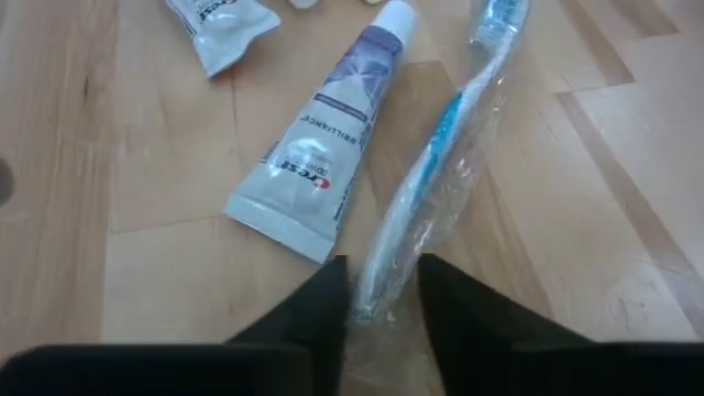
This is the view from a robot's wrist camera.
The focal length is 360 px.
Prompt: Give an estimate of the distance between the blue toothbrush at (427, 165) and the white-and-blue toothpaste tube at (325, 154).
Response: Looks like 3.4 centimeters.

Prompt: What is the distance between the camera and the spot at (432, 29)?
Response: Around 17.1 centimeters.

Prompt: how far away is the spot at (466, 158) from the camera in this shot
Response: Maybe 13.9 centimeters.

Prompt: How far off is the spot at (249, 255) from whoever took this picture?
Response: 11.5 centimeters from the camera.

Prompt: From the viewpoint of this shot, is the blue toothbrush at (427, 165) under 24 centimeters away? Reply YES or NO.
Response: YES

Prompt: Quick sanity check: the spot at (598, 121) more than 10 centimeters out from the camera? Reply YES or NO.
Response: YES

